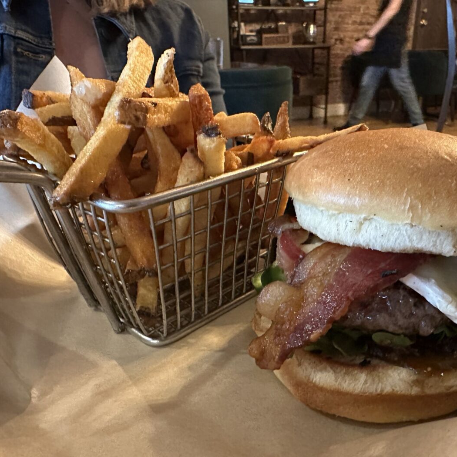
Quick one: depth of the french fry at [203, 217]?
A: 27.0 cm
B: 164.5 cm
C: 90.1 cm
D: 49.4 cm
A
From where this photo was taken, how far away is the bottom bun at [376, 385]?
A: 49.9 cm
B: 23.5 cm
B
